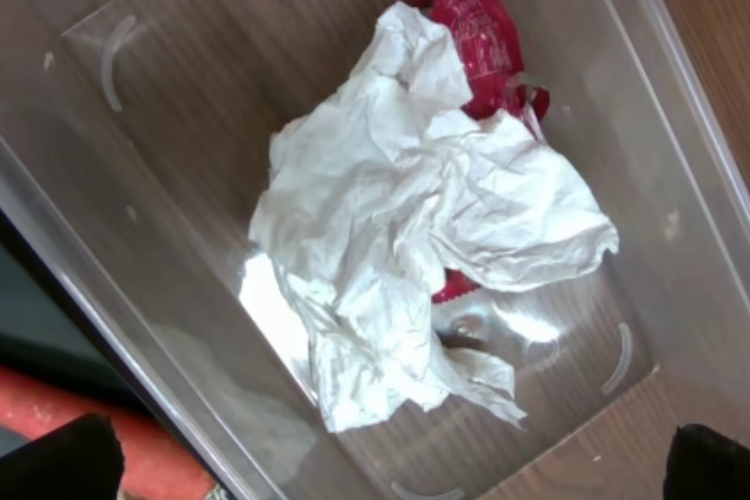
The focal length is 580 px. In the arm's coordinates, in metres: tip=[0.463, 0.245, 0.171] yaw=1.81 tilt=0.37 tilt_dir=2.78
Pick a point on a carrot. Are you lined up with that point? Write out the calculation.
Carrot: pixel (22, 403)
Spot straight below the gripper: (320, 275)
Offset right in the picture ≈ -0.118 m
Offset up in the picture ≈ -0.053 m
Picture right, in the arm's axes = (cos(yaw), sin(yaw)) = (cos(1.81), sin(1.81)) = (-0.237, 0.972)
Picture up, in the arm's axes = (-sin(yaw), cos(yaw)) = (-0.972, -0.237)
Move = offset right * picture right + offset up * picture up = -0.118 * (-0.237, 0.972) + (-0.053) * (-0.972, -0.237) = (0.079, -0.102) m
Target = tip + move = (0.463, 0.245) + (0.079, -0.102) = (0.542, 0.143) m
Length of the move = sqrt(0.079^2 + (-0.102)^2) = 0.129 m
Lined up (within 0.02 m)? 0.129 >= 0.02, so no
